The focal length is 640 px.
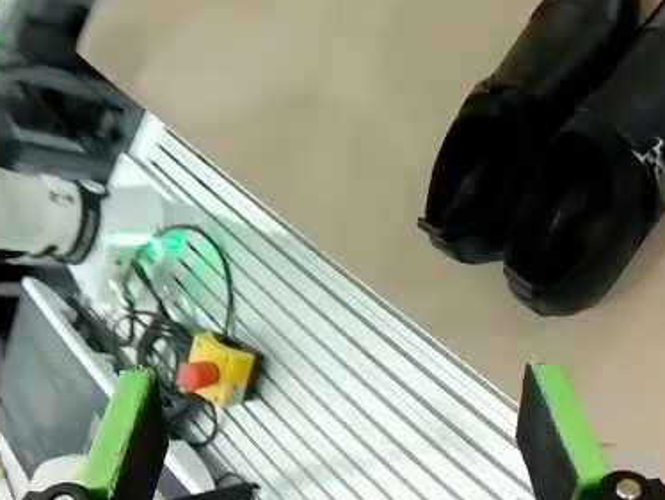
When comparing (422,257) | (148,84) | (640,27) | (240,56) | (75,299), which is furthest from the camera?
(75,299)

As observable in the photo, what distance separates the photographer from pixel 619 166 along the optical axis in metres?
0.360

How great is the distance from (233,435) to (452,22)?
60.6 cm

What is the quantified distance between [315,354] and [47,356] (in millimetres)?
600

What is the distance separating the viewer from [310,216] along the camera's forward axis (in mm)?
625

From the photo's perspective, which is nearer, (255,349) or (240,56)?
(240,56)

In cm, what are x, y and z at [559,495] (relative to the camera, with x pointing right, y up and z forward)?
(4.2, -4.6, 10.9)

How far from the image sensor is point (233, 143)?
70.2cm

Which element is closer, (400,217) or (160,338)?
(400,217)

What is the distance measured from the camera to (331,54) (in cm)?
62.5

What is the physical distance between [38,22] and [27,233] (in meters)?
1.227

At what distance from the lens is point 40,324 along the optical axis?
111.5 cm

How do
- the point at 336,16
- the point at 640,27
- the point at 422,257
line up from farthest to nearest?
the point at 336,16
the point at 422,257
the point at 640,27

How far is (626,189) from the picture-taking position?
363 mm

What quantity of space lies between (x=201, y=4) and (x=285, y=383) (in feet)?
1.616

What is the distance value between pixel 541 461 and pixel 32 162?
212.3cm

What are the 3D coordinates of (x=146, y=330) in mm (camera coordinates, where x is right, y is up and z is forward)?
(-281, -124, 947)

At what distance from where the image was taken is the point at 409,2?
571mm

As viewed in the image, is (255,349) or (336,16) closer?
(336,16)

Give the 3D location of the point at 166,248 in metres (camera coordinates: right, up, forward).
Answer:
(-0.250, 0.001, 0.952)

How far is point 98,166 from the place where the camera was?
205.1 centimetres

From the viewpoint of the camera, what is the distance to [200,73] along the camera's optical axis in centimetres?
75.1

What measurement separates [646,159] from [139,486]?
1.134 feet
